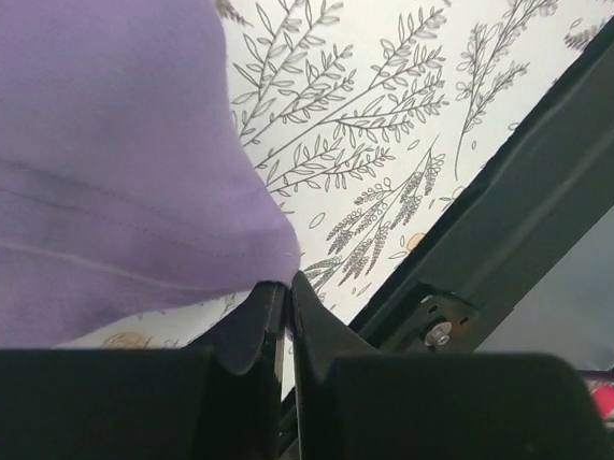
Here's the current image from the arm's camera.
point (115, 224) distance from viewpoint (centimetres):
12.5
point (393, 213) depth value (centimetres):
18.2
far object point (129, 271) vs point (150, 161):
point (129, 271)
point (373, 86) depth (from camera) (centimetres):
14.0
viewer distance to point (276, 268) (centimetres):
15.8
point (276, 268) ↔ point (129, 271) distance (centimetres):
5.2
camera-to-point (336, 118) distance (centimetres):
14.1
